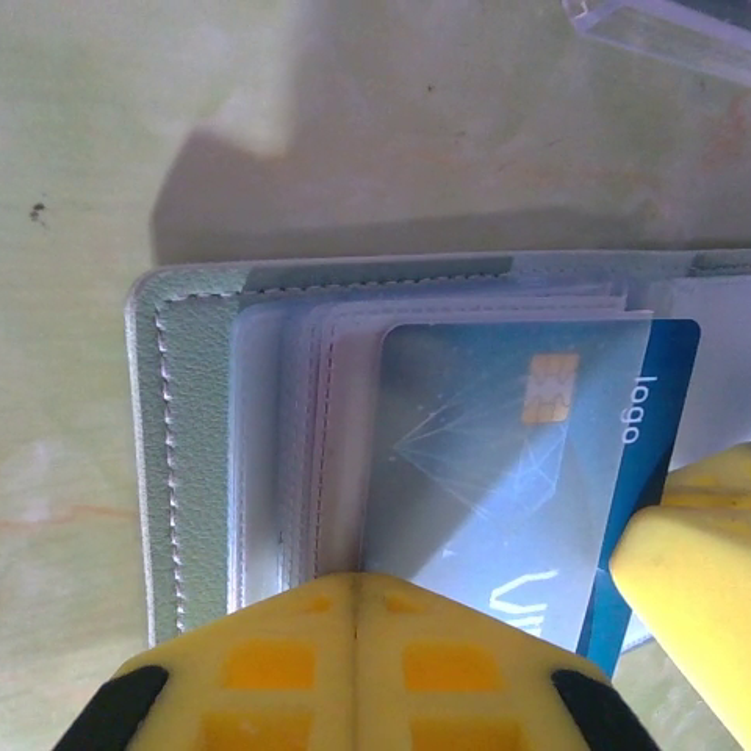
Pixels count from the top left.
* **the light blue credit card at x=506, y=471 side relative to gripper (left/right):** right
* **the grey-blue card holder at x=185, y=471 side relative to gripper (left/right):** left
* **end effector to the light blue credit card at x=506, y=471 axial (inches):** 0.2
